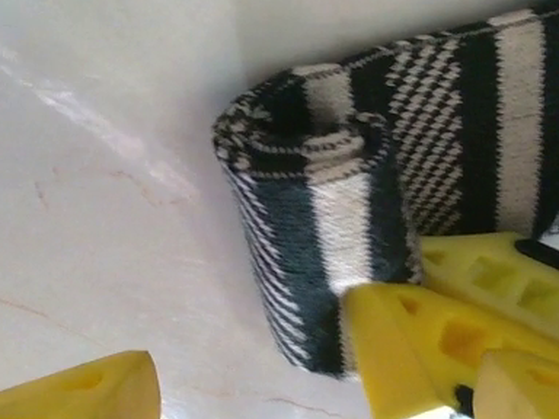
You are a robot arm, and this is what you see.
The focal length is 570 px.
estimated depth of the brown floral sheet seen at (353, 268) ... Not in this picture.
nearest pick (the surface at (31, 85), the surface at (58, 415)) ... The surface at (58, 415).
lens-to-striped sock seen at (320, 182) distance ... 10.4 centimetres.
